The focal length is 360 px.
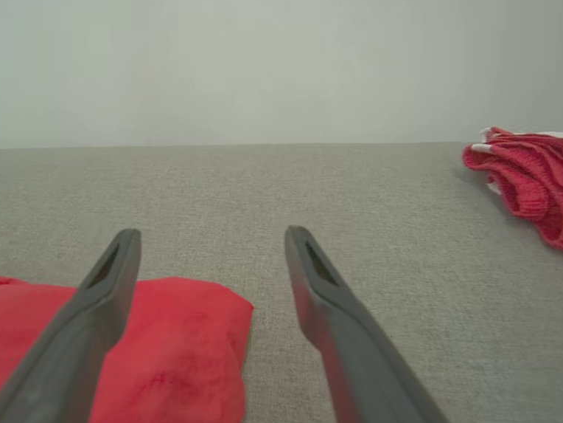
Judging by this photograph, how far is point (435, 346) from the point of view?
0.211 m

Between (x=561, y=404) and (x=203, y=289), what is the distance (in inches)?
7.18

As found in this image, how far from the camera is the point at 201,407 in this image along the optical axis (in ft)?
0.486

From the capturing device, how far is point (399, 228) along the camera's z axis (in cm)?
28.9

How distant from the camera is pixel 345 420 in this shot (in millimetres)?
72

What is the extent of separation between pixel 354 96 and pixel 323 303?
20.75 inches

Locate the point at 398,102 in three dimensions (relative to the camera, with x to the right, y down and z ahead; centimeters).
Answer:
(17.3, -16.3, 57.5)

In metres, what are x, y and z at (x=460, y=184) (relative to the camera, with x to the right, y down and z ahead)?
(0.157, -0.024, 0.348)

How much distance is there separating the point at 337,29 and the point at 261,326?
44.9 centimetres

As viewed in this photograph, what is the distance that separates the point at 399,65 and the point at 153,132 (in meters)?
0.399

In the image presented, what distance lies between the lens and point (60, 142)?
2.024ft

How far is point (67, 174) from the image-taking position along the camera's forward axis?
1.166 ft

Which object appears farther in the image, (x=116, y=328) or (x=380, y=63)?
(x=380, y=63)

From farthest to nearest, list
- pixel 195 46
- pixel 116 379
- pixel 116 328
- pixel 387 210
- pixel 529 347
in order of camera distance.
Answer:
pixel 195 46
pixel 387 210
pixel 529 347
pixel 116 379
pixel 116 328

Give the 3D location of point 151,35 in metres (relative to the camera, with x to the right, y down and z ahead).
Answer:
(-0.194, -0.264, 0.516)

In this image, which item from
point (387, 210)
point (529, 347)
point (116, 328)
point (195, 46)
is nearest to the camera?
point (116, 328)

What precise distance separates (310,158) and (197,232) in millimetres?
161

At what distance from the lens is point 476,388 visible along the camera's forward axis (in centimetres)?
19.5

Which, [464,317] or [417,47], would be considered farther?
[417,47]

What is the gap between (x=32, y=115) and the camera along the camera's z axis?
1.933ft

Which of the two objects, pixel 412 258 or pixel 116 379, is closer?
pixel 116 379

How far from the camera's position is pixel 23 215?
0.953 ft

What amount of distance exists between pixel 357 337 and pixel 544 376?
0.178 meters
